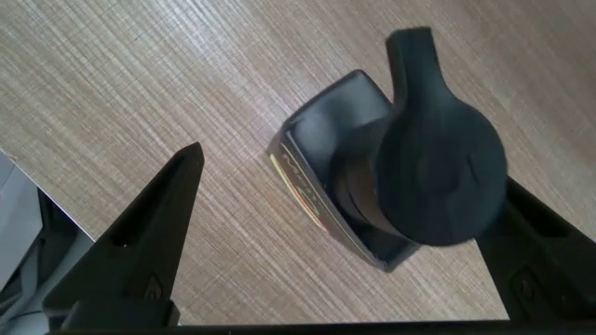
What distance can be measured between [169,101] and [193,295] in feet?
0.388

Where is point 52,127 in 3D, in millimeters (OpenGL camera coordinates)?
(-141, 22, -173)

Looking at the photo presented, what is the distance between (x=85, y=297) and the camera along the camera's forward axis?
0.063 meters

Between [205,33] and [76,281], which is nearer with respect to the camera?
[76,281]

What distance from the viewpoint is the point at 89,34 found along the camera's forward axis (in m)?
0.176

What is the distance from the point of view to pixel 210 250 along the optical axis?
18.4 centimetres

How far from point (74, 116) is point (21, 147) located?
3.2cm

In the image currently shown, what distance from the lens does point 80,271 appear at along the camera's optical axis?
6.8 cm

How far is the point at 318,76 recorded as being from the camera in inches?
7.66

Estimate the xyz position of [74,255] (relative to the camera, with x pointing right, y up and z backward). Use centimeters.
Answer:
(-59.0, -23.9, -79.5)

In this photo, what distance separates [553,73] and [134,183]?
0.963 ft

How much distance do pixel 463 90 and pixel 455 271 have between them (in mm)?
126

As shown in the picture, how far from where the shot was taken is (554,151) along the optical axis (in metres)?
0.221

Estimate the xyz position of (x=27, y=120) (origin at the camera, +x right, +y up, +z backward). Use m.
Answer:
(-0.152, 0.025, -0.169)

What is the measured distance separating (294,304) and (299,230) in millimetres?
47

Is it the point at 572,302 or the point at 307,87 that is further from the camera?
the point at 307,87

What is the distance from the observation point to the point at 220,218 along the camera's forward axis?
0.186m

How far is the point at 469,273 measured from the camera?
8.41 inches

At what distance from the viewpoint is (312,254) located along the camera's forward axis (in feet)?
0.637

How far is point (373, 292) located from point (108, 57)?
0.222 metres

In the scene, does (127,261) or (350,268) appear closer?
(127,261)
